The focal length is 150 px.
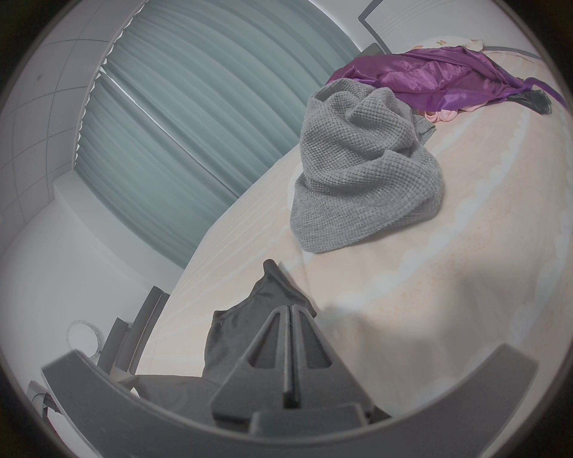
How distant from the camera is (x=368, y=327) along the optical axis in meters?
0.08

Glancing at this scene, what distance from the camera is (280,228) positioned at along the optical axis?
25.2 centimetres

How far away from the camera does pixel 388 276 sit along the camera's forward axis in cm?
9.3

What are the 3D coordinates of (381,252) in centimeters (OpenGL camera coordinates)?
(7.5, -1.8, -10.8)

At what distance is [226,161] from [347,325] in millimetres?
1441

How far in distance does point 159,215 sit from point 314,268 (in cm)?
209.1

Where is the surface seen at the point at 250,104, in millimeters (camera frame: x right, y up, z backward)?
(-274, 973, -982)

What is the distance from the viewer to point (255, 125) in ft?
3.53

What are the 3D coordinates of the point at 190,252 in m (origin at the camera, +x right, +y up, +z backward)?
(-1.301, -0.324, -1.900)

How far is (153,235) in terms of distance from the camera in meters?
1.72

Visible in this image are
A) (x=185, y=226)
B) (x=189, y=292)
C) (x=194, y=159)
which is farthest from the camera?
(x=185, y=226)

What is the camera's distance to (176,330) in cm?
29.9

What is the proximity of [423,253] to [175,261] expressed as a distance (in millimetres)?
2666

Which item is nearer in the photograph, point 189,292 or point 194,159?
point 189,292

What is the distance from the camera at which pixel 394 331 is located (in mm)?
68

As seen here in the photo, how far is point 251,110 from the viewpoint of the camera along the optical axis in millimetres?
1009

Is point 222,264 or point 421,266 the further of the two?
point 222,264

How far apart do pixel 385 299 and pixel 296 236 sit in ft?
0.36

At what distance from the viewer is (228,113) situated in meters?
1.01

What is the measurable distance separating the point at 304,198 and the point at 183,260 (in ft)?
8.04

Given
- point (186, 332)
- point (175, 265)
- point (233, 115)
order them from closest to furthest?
point (186, 332) → point (233, 115) → point (175, 265)

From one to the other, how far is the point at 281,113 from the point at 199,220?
1355mm

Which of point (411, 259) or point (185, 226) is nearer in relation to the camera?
point (411, 259)
